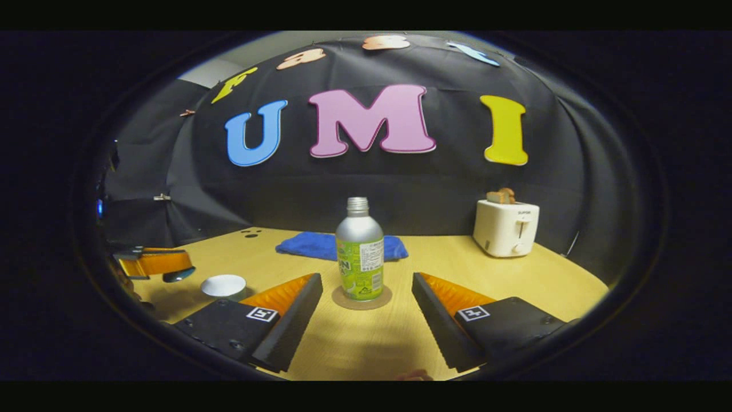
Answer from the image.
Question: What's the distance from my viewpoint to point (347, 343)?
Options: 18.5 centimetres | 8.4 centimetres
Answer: 18.5 centimetres

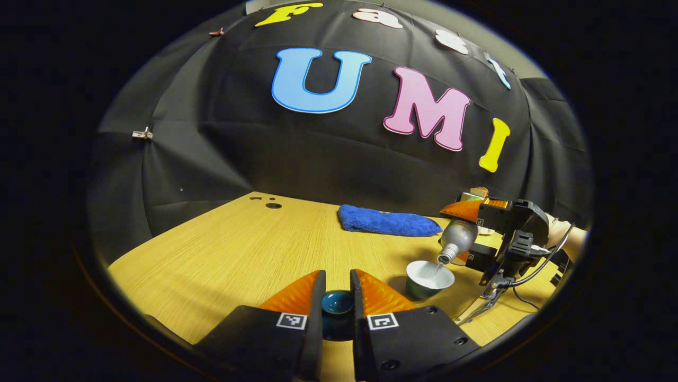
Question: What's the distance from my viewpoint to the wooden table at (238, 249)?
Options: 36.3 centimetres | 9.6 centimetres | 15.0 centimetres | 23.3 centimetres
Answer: 23.3 centimetres

